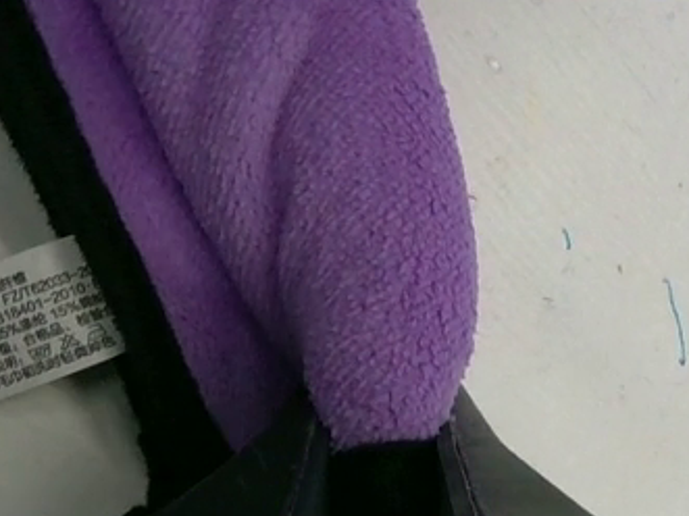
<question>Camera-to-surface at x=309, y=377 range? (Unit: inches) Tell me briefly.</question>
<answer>Estimated at 4.9 inches.</answer>
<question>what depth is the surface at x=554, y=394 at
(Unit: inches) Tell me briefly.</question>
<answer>It's 7.6 inches away.</answer>
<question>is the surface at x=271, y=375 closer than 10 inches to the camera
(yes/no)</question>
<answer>yes</answer>
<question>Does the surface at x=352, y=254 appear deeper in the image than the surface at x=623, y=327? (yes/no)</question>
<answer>no</answer>
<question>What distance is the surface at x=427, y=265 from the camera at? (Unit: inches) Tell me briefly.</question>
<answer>It's about 4.9 inches away.</answer>
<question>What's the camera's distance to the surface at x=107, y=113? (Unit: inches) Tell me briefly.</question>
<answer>Somewhere near 5.6 inches.</answer>
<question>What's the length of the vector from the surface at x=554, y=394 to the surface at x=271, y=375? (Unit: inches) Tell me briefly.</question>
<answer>It's about 3.3 inches.</answer>
